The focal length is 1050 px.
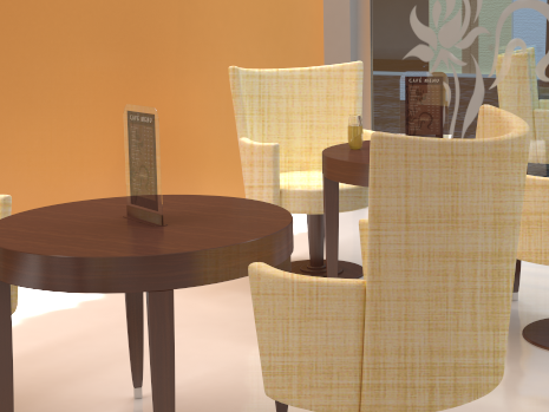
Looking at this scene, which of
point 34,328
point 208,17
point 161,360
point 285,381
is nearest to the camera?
point 285,381

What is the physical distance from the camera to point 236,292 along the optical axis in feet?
15.9

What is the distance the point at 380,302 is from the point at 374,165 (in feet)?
1.04

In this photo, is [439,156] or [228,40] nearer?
[439,156]

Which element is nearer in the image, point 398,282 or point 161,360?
point 398,282

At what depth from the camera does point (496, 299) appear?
8.13 feet

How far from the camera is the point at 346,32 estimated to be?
21.4ft

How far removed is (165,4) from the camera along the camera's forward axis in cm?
543

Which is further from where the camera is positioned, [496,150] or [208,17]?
[208,17]

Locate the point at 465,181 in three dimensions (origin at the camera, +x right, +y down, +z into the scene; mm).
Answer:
(425, -55, 2305)

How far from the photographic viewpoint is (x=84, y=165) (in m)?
5.09

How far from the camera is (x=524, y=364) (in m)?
3.77

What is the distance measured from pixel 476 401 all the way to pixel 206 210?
109 cm

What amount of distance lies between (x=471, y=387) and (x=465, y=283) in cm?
27

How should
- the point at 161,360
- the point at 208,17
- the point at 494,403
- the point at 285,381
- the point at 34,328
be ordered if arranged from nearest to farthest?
1. the point at 285,381
2. the point at 161,360
3. the point at 494,403
4. the point at 34,328
5. the point at 208,17

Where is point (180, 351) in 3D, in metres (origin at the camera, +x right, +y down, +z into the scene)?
(-0.35, 0.55, 4.05)

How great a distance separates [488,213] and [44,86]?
2961 millimetres

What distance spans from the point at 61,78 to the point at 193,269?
2480 millimetres

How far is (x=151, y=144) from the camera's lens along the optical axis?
2.99 metres

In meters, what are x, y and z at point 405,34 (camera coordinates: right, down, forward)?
(0.81, -1.05, 6.37)

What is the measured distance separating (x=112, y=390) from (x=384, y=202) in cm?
172

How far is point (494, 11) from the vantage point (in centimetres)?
599

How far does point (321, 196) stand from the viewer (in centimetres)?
480
